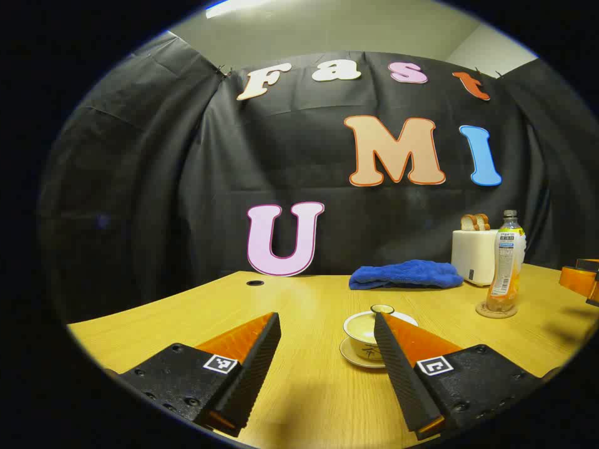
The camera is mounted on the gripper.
Work out how far the surface at (x=342, y=150) is from the surface at (x=189, y=313). In cm, please.
=> 71.8 cm
Is the separation between the surface at (x=189, y=313) and the camera under 10 cm? Reply YES or NO.
=> NO
Compared with the surface at (x=223, y=237), is the surface at (x=417, y=308) farther from the camera? Reply YES or NO.
=> NO
Is the surface at (x=214, y=289) or is the surface at (x=342, y=150) the farther one from the camera?
=> The surface at (x=342, y=150)
How much farther into the scene does the surface at (x=462, y=157) lie than the surface at (x=276, y=325)? In cm, please.
=> 40.7 cm
